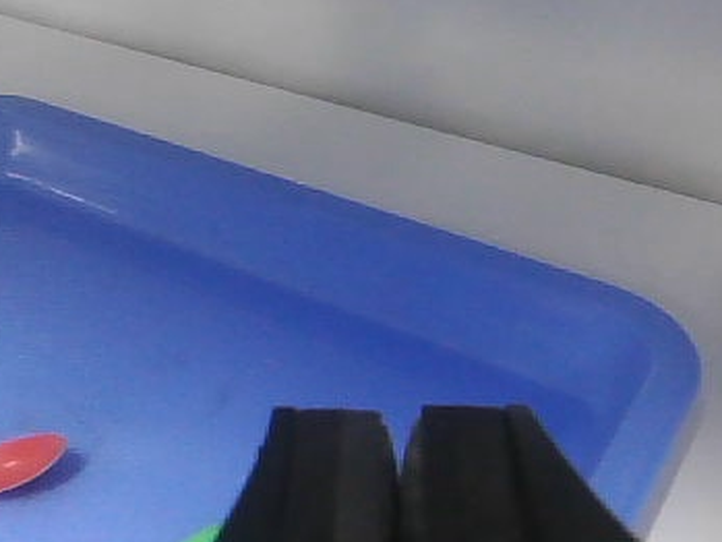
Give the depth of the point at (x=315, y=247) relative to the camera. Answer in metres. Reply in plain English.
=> The distance from the camera to the point at (x=315, y=247) comes out to 0.367 m.
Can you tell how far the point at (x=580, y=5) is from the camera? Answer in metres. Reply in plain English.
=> In this image, the depth of the point at (x=580, y=5) is roughly 0.436 m.
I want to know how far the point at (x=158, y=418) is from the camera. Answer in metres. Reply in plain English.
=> The point at (x=158, y=418) appears at a camera distance of 0.314 m.
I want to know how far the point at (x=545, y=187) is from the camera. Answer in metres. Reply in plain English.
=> In this image, the depth of the point at (x=545, y=187) is roughly 0.449 m.
